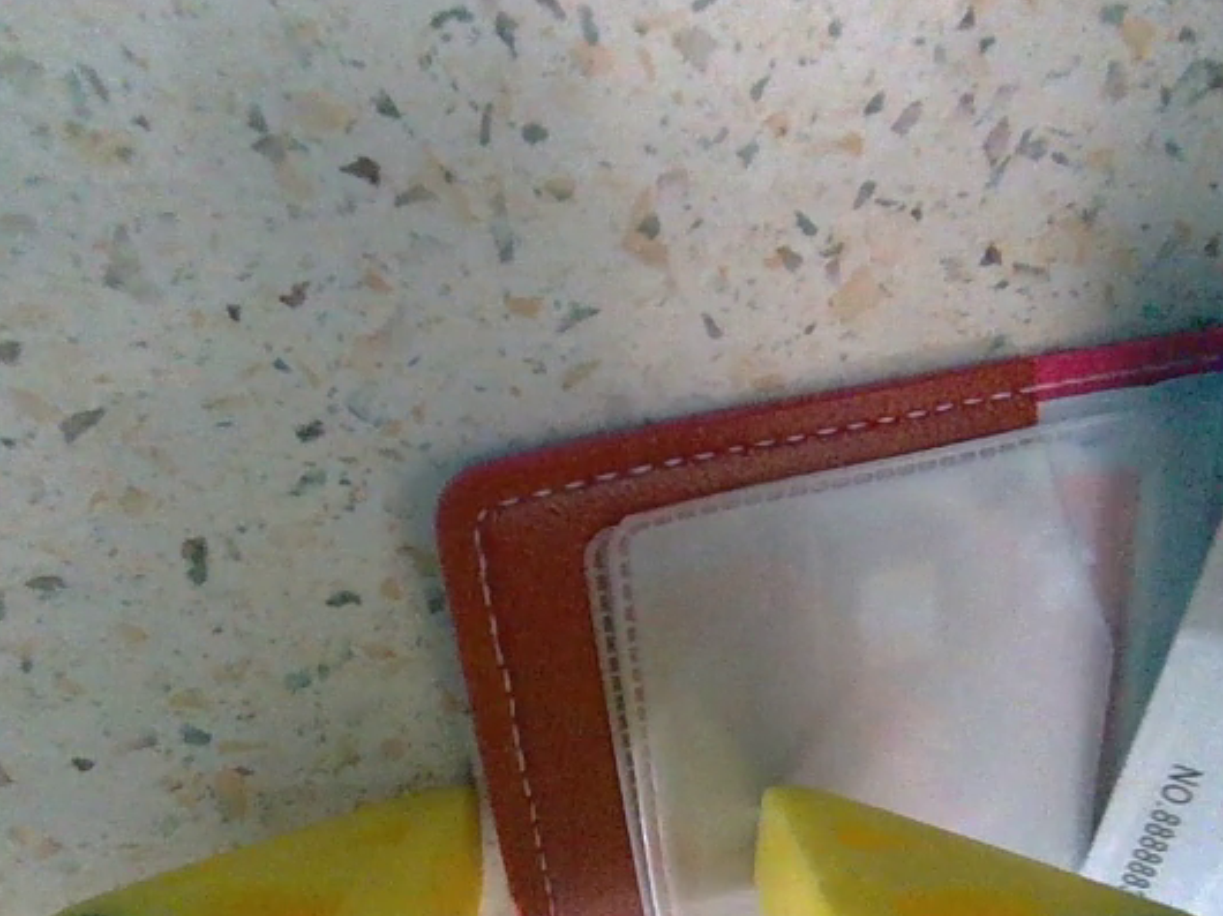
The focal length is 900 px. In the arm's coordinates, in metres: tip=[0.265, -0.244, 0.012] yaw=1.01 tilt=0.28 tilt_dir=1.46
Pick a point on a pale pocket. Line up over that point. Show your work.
Pale pocket: at (861, 617)
Where the gripper would land: (619, 831)
Gap right in the image ≈ 0.025 m
Gap up in the image ≈ 0.023 m
Image right, in the arm's axes = (cos(yaw), sin(yaw)) = (cos(1.01), sin(1.01)) = (0.532, 0.847)
Image up, in the arm's axes = (-sin(yaw), cos(yaw)) = (-0.847, 0.532)
Move = gap right × image right + gap up × image up = 0.025 × (0.532, 0.847) + 0.023 × (-0.847, 0.532) = (-0.006, 0.033) m
Target = tip + move = (0.265, -0.244) + (-0.006, 0.033) = (0.259, -0.211) m
Length of the move = √((-0.006)² + 0.033²) = 0.034 m
Lined up to begin with (within 0.02 m)? 0.034 ≥ 0.02, so no
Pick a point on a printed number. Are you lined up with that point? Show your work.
Printed number: at (1164, 831)
Where the gripper would land: (619, 831)
Gap right in the image ≈ 0.062 m
Gap up in the image ≈ -0.007 m
Image right, in the arm's axes = (cos(yaw), sin(yaw)) = (cos(1.01), sin(1.01)) = (0.532, 0.847)
Image up, in the arm's axes = (-sin(yaw), cos(yaw)) = (-0.847, 0.532)
Move = gap right × image right + gap up × image up = 0.062 × (0.532, 0.847) + (-0.007) × (-0.847, 0.532) = (0.039, 0.049) m
Target = tip + move = (0.265, -0.244) + (0.039, 0.049) = (0.304, -0.195) m
Length of the move = √(0.039² + 0.049²) = 0.063 m
Lined up (within 0.02 m)? 0.063 ≥ 0.02, so no
